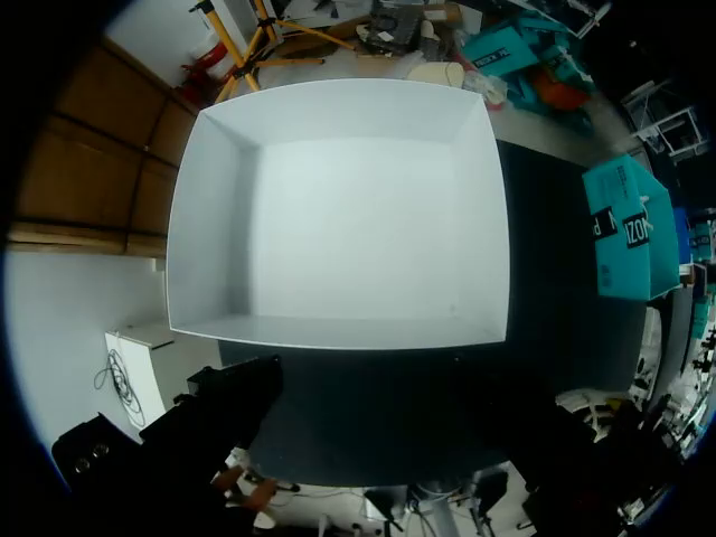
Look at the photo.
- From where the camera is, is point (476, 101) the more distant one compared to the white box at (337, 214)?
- No
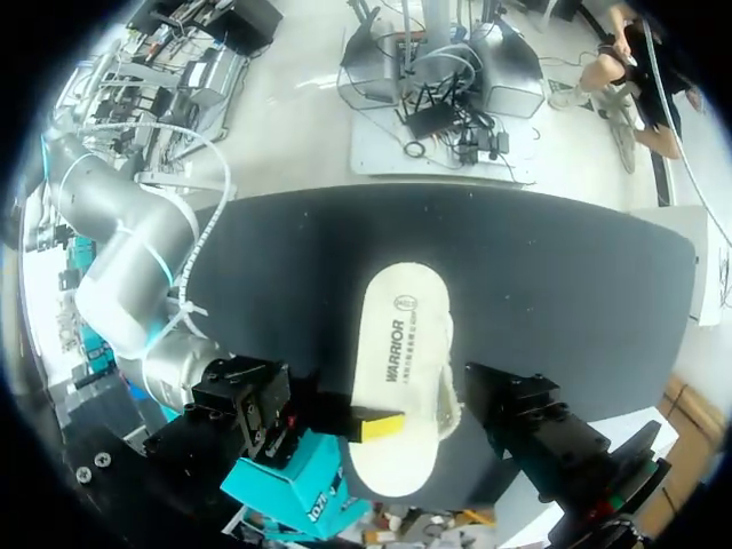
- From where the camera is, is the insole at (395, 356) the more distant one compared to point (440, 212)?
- No
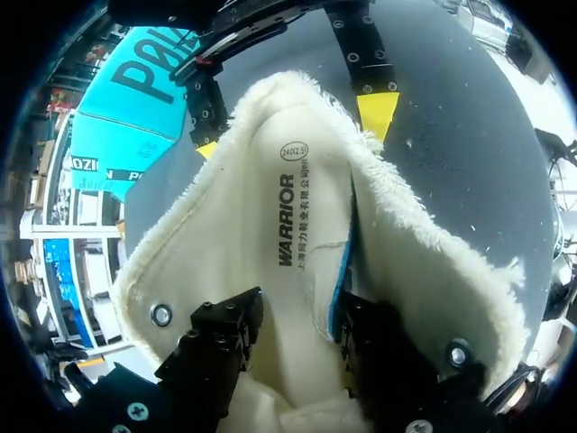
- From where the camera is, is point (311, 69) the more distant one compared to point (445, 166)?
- Yes
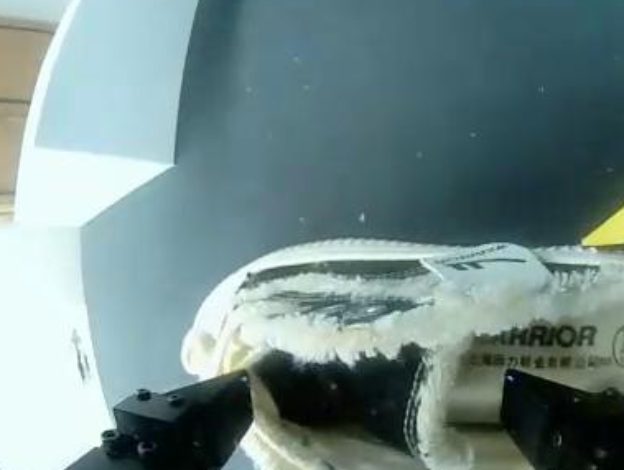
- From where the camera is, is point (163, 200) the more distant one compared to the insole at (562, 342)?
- Yes
